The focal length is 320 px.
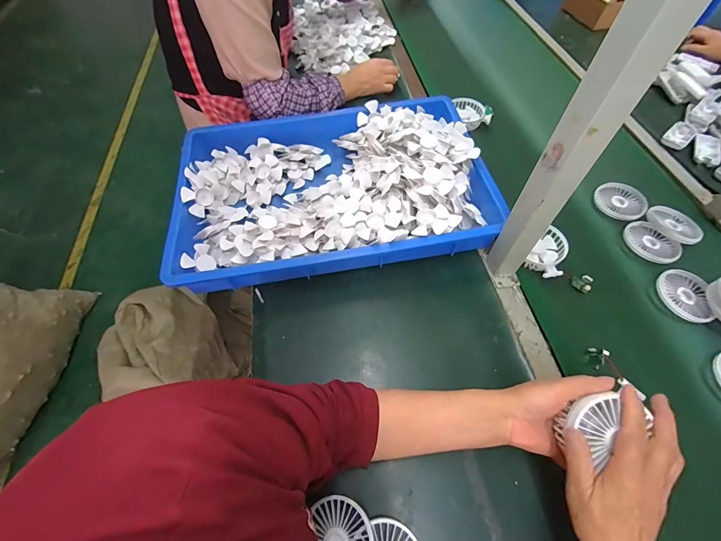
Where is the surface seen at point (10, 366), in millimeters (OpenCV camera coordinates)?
(-1054, 290, 969)

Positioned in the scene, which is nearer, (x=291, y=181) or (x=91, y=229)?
(x=291, y=181)

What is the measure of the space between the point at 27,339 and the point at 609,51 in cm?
150.6

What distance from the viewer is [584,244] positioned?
56.9 cm

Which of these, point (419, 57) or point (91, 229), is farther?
point (91, 229)

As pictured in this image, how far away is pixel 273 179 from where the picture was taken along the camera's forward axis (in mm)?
641

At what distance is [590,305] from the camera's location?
1.717ft

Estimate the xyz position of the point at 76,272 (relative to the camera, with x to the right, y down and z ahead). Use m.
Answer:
(-1.237, 0.010, 1.401)

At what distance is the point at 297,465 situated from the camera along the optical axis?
252 mm

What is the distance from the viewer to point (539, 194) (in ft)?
1.28

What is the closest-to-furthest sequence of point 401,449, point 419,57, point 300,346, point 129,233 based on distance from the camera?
point 401,449, point 300,346, point 419,57, point 129,233

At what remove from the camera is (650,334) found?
494 millimetres

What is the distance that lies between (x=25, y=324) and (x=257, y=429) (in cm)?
129.8

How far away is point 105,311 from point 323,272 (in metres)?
1.30

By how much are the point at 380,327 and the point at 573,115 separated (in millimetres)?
369

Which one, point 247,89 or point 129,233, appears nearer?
point 247,89

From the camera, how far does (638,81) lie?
0.28 m

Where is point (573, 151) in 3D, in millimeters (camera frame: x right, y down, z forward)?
(222, -124, 336)

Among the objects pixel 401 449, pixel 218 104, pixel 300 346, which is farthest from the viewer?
pixel 218 104

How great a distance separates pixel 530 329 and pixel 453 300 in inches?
4.76

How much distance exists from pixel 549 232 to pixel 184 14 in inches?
31.71

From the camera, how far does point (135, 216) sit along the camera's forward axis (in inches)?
59.92

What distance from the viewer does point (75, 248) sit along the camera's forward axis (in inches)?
57.17
